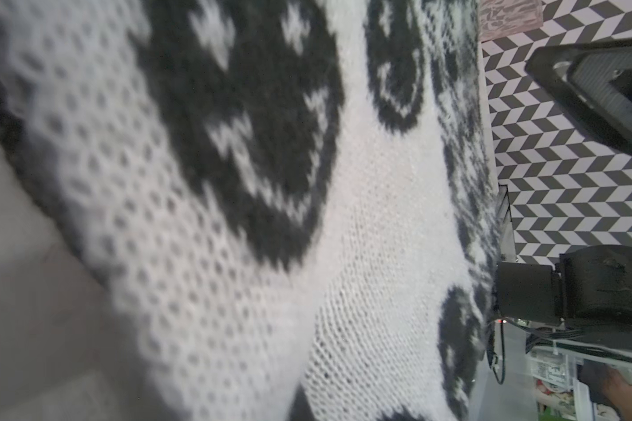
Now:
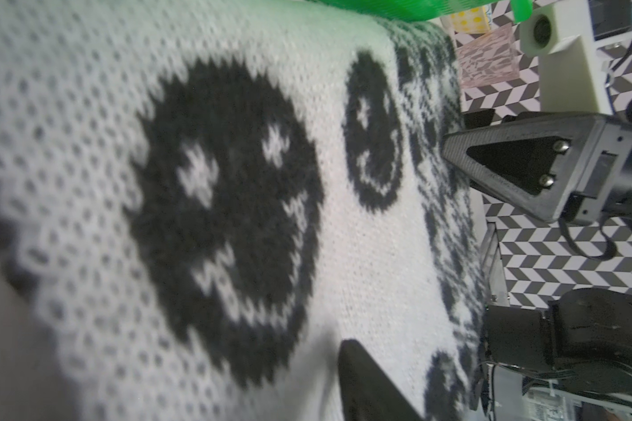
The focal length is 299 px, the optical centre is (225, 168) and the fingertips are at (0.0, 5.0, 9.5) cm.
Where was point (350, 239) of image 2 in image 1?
[367, 155]
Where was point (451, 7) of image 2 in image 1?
out of view
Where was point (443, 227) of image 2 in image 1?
[460, 166]
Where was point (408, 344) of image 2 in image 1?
[423, 273]
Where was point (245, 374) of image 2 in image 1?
[261, 249]
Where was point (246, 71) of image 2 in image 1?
out of view
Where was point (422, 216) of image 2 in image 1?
[441, 148]
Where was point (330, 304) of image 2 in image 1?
[340, 218]
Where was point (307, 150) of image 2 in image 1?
[328, 41]
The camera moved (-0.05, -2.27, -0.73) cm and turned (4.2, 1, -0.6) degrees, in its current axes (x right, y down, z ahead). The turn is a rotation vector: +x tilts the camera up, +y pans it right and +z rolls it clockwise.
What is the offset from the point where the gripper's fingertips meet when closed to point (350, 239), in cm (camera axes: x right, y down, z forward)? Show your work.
Same point in image 1: (367, 155)
Lens distortion: small, but non-square pixels can throw off triangulation
Estimated depth ≈ 11.1 cm
Right of the camera = (x - centre x) × depth / focal length = (350 - 225) × 11.1 / 299 = 4.6 cm
Down from the camera = (y - centre y) × depth / focal length = (239 - 168) × 11.1 / 299 = 2.6 cm
Offset = (right, down, depth) - fingertips = (4.6, 2.6, 11.1) - (0.0, 5.0, 9.5) = (4.6, -2.4, 1.6) cm
If I closed now, would that point be between the fingertips? no
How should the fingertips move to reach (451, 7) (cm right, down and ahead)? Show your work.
Same point in image 1: out of view, so can't triangulate
Estimated depth ≈ 21.0 cm
Right of the camera ≈ 15.9 cm
Down from the camera ≈ -10.7 cm
Offset = (right, down, depth) - fingertips = (15.9, -10.7, 21.0) - (0.0, 5.0, 9.5) = (15.9, -15.7, 11.5) cm
If I closed now, would that point be between the fingertips? no
